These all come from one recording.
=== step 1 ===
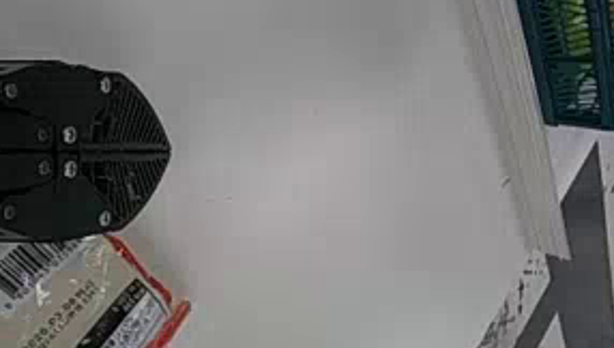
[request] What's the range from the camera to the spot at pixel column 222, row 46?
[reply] 0.251 metres
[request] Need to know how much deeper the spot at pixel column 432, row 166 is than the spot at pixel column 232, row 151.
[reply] 0.138 metres
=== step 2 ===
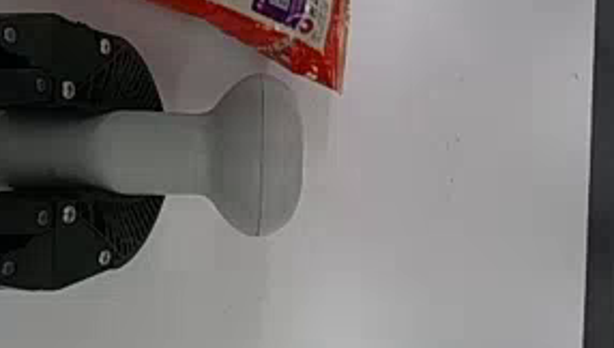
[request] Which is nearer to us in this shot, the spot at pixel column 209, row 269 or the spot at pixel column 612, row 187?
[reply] The spot at pixel column 209, row 269
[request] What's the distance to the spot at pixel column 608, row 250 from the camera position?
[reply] 1.963 metres
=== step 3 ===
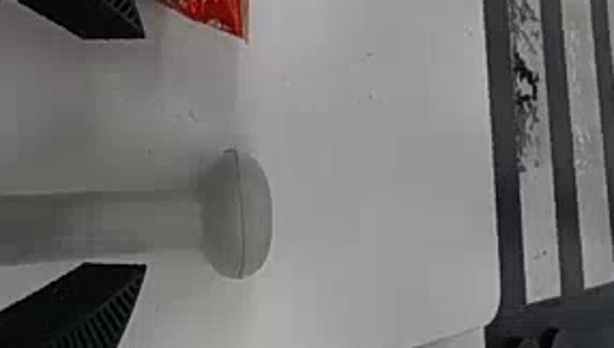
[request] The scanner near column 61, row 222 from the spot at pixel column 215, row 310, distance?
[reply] 0.107 metres
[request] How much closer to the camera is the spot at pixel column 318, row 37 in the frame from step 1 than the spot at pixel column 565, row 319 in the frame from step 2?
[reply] 0.186 metres
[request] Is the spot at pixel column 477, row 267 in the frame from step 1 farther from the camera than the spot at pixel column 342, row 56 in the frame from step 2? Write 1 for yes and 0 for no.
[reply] 1
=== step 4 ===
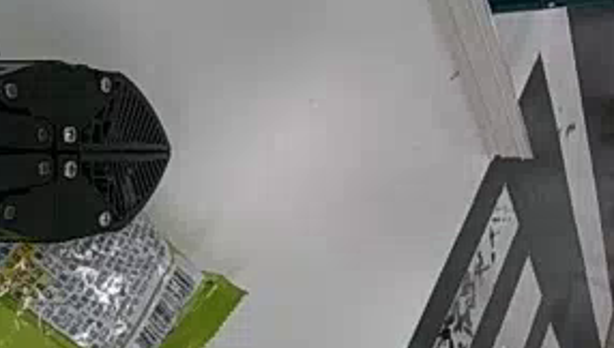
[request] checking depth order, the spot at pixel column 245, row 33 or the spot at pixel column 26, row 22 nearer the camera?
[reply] The spot at pixel column 26, row 22
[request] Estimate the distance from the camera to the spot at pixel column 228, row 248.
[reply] 0.277 metres
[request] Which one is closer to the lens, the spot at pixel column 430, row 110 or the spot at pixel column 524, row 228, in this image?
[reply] The spot at pixel column 430, row 110
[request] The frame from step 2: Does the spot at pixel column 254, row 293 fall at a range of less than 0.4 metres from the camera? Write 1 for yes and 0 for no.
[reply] 1
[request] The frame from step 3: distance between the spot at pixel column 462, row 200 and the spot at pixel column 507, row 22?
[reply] 2.155 metres
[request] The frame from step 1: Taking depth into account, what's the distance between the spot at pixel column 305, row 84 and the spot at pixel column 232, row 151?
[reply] 0.066 metres
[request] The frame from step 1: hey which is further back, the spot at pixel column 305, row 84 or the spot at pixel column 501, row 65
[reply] The spot at pixel column 501, row 65
